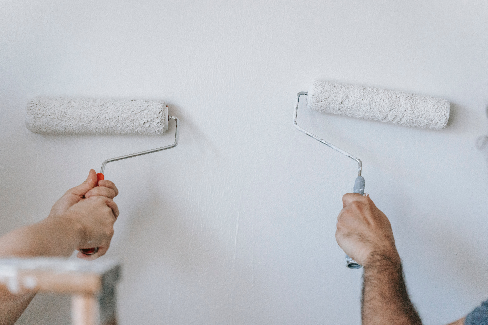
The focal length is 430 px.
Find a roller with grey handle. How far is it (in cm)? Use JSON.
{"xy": [371, 111], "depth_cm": 70.5}
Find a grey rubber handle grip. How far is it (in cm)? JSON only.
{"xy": [361, 191], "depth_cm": 69.0}
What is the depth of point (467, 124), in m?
0.76
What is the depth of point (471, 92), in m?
0.76
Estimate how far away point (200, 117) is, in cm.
72.5
